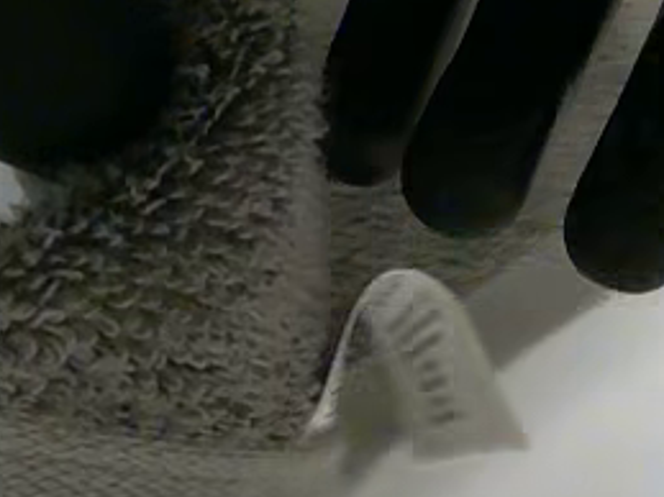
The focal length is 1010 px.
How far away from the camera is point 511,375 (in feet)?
0.658

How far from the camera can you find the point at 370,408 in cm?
19.0

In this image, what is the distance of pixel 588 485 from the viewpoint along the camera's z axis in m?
0.204

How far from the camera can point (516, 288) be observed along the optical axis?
0.202m

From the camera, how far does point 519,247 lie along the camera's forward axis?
20.4 centimetres

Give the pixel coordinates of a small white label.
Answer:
(421, 359)

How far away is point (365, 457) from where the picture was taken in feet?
0.620
